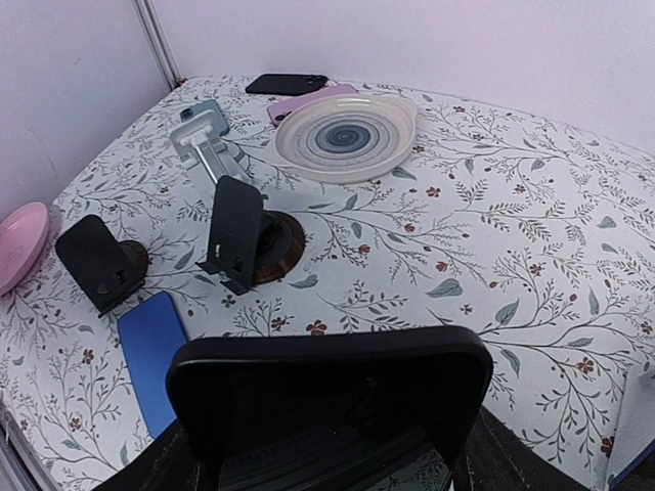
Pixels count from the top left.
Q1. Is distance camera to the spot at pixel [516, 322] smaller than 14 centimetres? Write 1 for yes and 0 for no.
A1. 0

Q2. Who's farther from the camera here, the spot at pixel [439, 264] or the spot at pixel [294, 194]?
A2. It would be the spot at pixel [294, 194].

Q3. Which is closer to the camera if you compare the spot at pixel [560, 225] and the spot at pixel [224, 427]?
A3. The spot at pixel [224, 427] is the nearer one.

